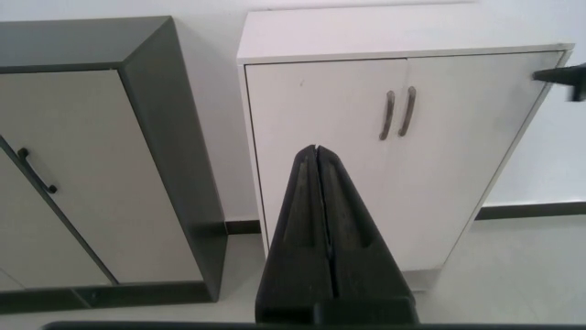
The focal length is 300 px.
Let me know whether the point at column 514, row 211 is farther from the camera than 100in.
No.
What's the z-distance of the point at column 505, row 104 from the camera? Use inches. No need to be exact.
20in.
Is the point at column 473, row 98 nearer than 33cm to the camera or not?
No.
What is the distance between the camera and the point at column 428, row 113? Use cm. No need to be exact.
51cm.
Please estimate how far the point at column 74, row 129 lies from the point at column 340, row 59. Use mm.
461mm.
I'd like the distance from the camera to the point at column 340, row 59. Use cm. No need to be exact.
45cm.
